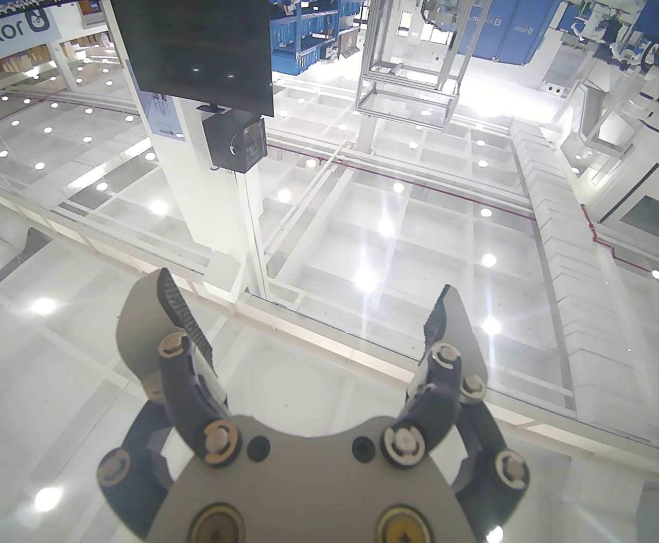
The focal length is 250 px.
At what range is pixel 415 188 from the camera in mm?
4538

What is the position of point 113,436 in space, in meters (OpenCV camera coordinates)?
(-2.258, 1.795, 2.520)

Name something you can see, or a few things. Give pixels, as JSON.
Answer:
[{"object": "blue wall panel", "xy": [494, 41]}, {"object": "pillar poster", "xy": [165, 115]}]

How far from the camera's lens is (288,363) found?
3258mm

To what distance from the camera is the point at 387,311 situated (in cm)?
327.6

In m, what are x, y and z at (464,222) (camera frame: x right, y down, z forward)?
(2.514, -0.869, 4.173)

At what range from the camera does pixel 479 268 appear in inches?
143.37

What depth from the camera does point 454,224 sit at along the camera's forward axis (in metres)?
4.204

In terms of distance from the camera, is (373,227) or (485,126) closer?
(373,227)

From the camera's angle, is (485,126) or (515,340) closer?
(515,340)

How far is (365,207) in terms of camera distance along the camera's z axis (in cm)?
433.4

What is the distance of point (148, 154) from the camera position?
16.343 ft

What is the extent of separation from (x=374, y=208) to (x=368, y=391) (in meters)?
2.925

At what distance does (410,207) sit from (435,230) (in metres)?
0.617

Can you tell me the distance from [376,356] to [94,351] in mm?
3588

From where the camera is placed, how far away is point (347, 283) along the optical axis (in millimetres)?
3519

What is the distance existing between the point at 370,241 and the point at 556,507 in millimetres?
3803

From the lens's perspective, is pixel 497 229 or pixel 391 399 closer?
pixel 391 399
